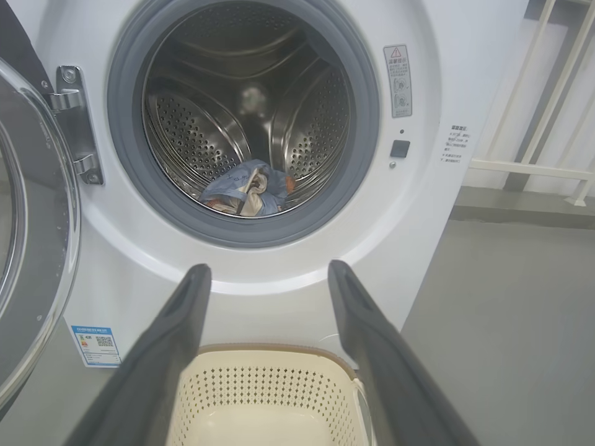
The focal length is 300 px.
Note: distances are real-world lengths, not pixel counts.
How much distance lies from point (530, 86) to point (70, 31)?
1.725 meters

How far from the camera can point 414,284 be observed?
1.660 feet

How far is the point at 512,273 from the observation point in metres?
1.046

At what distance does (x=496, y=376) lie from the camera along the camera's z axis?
662 mm

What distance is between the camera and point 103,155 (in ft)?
1.226

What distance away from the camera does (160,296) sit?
462 millimetres

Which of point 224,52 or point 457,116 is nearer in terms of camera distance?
point 457,116

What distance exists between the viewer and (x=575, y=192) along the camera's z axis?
5.139ft

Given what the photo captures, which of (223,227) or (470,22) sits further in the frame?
(223,227)

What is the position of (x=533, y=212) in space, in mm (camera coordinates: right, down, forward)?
(1070, -47, 1412)

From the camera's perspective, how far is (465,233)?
1.280 meters

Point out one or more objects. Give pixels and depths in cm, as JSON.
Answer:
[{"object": "metal hinge", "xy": [75, 127], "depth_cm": 34.0}]

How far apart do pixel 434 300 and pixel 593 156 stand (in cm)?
129.8

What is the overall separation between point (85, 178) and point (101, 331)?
27.5cm

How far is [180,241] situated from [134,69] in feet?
0.761

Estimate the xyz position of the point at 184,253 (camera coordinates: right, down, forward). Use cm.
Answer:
(-17.3, 4.8, 45.4)

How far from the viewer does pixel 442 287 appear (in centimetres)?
93.1

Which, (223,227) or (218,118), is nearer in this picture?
(223,227)
